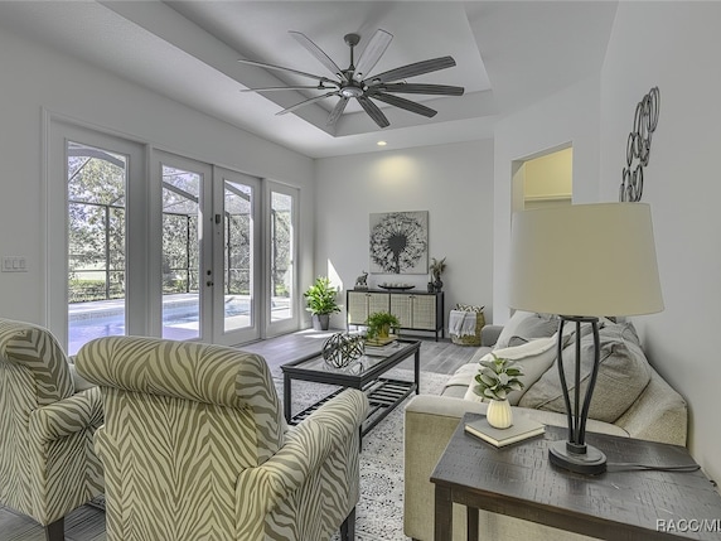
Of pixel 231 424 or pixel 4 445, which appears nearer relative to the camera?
pixel 231 424

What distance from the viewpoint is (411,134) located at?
5823mm

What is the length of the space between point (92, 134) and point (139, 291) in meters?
1.52

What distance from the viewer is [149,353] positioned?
1.22 meters

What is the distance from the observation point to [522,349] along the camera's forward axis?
1971 mm

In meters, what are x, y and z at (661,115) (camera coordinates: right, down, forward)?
(1.27, -0.66, 1.83)

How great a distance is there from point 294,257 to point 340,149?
1863mm

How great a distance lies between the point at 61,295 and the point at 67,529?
2276 mm

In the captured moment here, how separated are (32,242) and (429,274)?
191 inches

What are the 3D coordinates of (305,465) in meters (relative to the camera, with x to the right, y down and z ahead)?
(-0.17, 0.60, 1.30)

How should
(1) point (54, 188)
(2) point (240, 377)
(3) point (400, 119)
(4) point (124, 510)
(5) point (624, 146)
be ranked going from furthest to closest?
(3) point (400, 119) > (1) point (54, 188) > (5) point (624, 146) > (4) point (124, 510) > (2) point (240, 377)

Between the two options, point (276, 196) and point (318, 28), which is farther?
point (276, 196)

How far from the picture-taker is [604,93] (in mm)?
3612

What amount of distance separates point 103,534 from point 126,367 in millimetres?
1060

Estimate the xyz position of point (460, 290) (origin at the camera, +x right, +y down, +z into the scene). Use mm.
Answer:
(1468, 296, 6288)

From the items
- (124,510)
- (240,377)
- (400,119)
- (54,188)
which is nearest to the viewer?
(240,377)

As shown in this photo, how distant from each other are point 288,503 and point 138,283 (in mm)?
3550

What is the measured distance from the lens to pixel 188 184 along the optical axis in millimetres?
4787

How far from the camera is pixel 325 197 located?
717cm

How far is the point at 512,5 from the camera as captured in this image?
2871 mm

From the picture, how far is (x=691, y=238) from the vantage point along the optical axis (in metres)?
1.44

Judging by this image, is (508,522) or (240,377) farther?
(508,522)

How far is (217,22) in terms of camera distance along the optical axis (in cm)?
350
